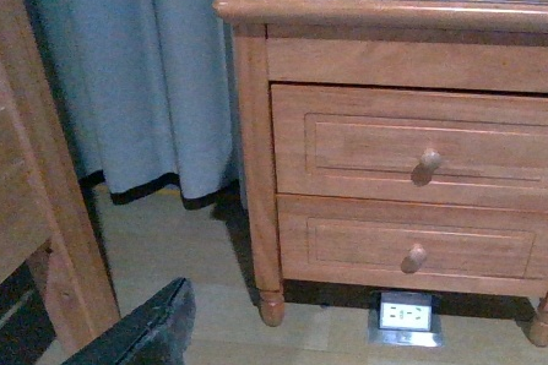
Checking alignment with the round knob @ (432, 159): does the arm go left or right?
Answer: right
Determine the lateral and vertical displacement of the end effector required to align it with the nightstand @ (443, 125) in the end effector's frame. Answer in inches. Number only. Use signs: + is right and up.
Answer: (4, -5)
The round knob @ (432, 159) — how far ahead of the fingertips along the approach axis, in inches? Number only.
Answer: 16
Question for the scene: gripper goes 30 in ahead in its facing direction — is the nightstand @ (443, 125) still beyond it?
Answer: No.
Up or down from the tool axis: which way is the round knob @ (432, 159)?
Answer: down
